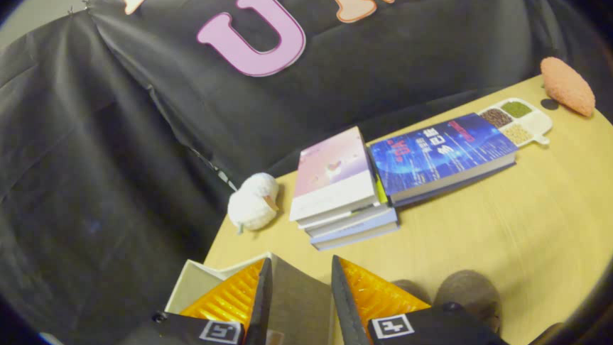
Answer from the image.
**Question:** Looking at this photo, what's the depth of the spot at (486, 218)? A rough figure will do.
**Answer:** 0.27 m

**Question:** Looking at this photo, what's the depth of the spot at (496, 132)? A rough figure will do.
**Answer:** 0.34 m

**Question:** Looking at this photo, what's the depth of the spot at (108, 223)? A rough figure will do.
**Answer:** 0.50 m

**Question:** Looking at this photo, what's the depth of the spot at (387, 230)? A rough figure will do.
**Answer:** 0.37 m

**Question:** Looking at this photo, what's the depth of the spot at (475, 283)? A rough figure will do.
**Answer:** 0.21 m

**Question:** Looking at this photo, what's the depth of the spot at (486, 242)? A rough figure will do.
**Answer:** 0.25 m

